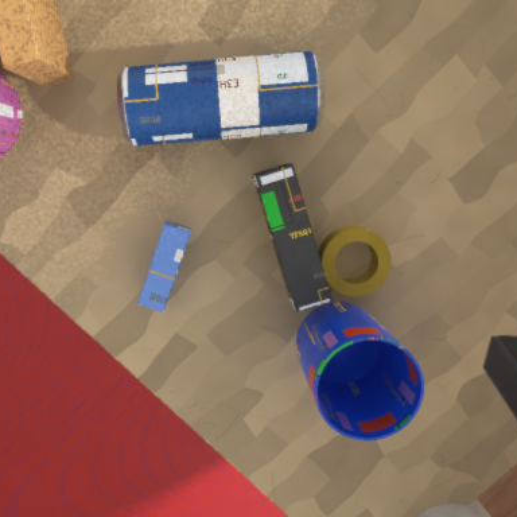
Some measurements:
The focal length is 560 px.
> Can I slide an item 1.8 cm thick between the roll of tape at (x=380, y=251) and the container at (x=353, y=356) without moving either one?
No.
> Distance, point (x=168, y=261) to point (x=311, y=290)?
10.4 cm.
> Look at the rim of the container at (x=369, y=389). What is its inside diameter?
6.4 cm.
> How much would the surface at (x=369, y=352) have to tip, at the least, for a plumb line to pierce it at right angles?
0 degrees.
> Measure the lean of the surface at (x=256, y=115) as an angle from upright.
58 degrees.
